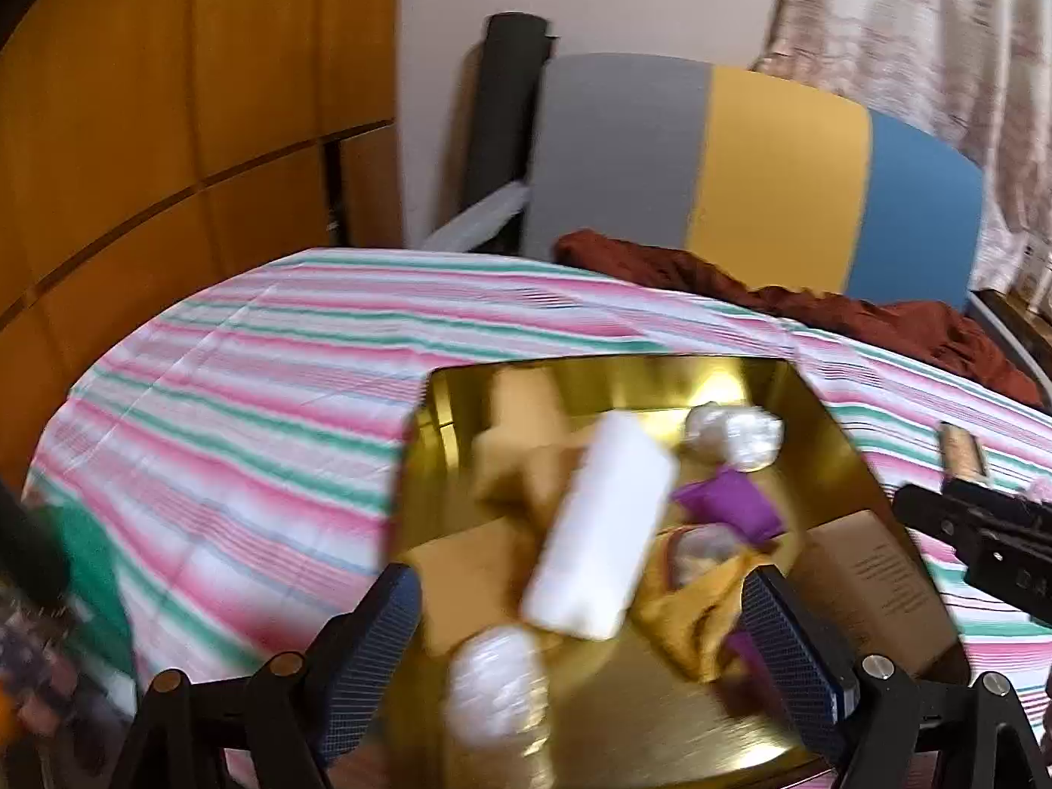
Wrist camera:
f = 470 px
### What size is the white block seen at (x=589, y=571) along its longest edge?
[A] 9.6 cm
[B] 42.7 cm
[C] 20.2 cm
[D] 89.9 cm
A

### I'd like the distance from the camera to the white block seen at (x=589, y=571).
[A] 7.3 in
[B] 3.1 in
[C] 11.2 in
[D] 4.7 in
A

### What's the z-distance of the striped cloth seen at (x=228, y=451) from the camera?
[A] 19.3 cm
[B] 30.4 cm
B

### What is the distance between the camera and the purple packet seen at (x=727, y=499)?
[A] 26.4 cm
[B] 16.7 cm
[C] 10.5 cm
A

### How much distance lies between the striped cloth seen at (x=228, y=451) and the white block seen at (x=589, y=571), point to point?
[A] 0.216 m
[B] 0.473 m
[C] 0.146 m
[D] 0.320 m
D

